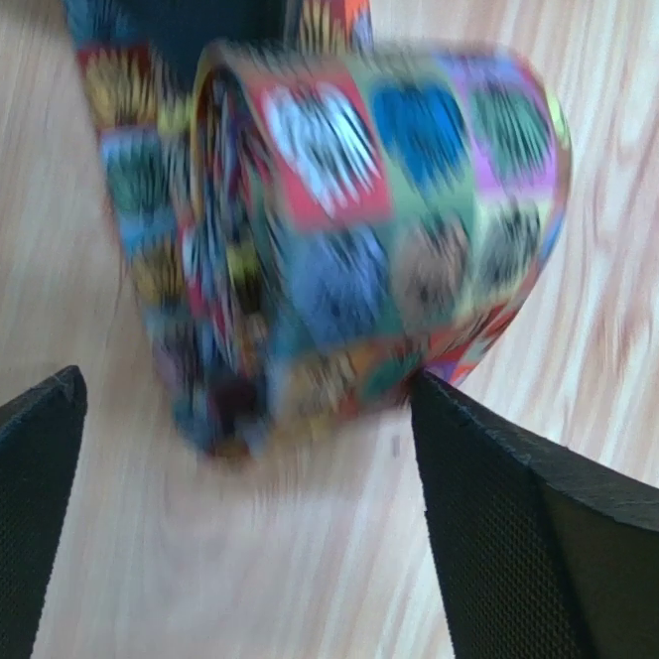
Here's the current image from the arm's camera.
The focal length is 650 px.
Quick sanity check: is the fabric located at (411, 164) closer than 10cm to the end effector tips?
[A] No [B] Yes
Answer: [B] Yes
